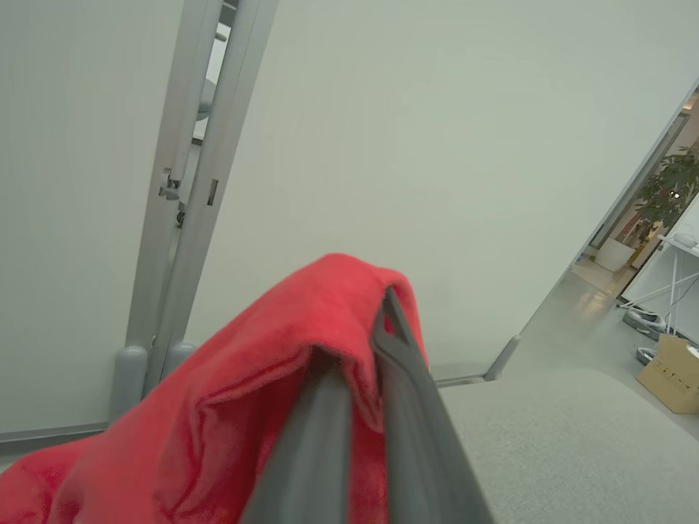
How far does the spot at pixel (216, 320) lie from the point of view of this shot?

550 millimeters

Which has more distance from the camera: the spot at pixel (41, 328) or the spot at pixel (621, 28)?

The spot at pixel (621, 28)

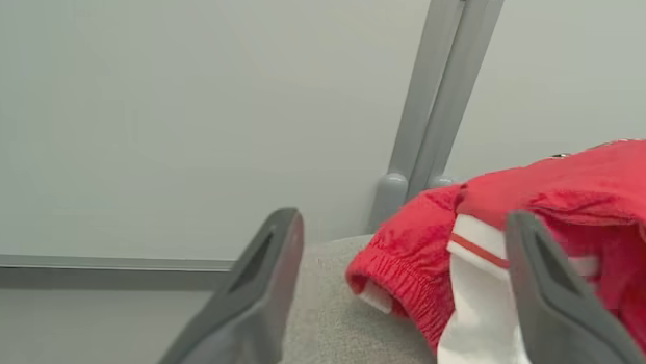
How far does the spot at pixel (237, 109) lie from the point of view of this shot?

572 millimeters

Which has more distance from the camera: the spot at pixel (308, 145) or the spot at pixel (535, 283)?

The spot at pixel (308, 145)

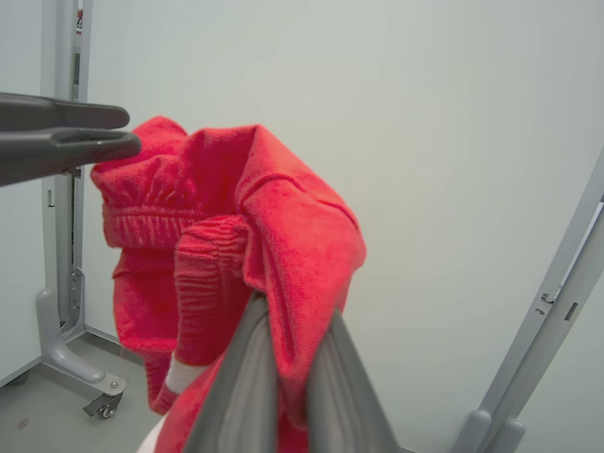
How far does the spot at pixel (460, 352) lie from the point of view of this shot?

606 millimeters

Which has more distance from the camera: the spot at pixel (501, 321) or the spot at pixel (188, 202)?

The spot at pixel (501, 321)

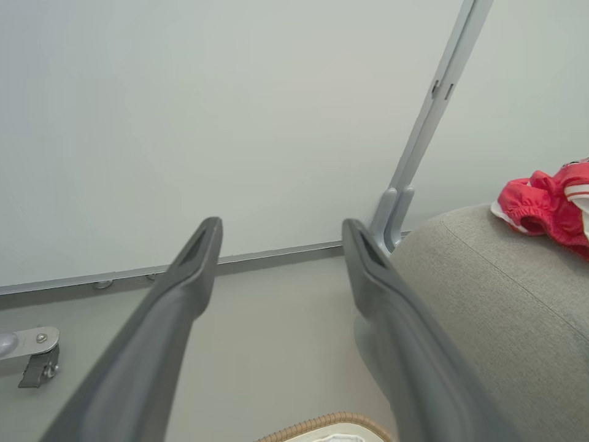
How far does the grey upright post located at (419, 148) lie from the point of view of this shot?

739 millimeters

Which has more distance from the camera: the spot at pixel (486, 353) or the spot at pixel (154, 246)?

The spot at pixel (154, 246)

